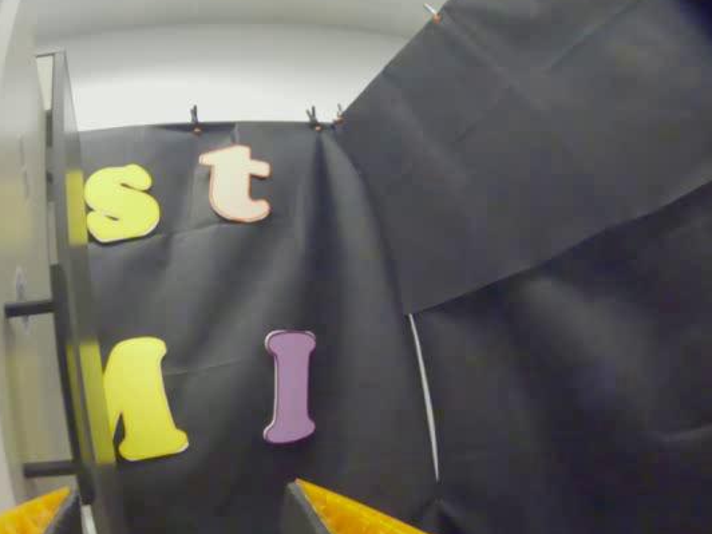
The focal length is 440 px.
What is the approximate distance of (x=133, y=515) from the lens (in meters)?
0.654

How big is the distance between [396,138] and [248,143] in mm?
411

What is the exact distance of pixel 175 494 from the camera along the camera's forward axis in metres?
0.717

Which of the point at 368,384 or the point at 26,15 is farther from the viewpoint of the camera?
the point at 368,384

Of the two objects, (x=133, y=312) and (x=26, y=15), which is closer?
(x=26, y=15)

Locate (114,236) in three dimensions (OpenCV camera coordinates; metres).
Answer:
(-0.527, -0.091, 0.838)

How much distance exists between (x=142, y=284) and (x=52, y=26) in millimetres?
1363

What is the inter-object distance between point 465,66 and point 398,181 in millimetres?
369

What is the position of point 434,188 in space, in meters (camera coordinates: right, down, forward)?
(0.186, -0.196, 0.938)

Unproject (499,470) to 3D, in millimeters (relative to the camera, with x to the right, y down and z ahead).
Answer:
(355, 447, 794)

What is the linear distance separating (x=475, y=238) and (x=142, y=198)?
29.73 inches

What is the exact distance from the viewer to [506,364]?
0.819 m

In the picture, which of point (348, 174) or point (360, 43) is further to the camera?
point (360, 43)

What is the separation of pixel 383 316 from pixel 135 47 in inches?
51.53

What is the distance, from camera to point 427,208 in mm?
960

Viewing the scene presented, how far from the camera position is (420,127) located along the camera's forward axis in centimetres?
95.1

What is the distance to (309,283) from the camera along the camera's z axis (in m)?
1.003

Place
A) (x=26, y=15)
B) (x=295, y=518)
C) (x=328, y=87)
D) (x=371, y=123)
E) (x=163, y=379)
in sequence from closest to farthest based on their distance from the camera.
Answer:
(x=295, y=518) < (x=26, y=15) < (x=163, y=379) < (x=371, y=123) < (x=328, y=87)

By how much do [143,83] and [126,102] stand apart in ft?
0.408

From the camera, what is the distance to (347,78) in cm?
152.5

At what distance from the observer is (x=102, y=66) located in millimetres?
1110

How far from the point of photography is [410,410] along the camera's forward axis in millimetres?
974

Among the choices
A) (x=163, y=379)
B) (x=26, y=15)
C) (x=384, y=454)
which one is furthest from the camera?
(x=384, y=454)
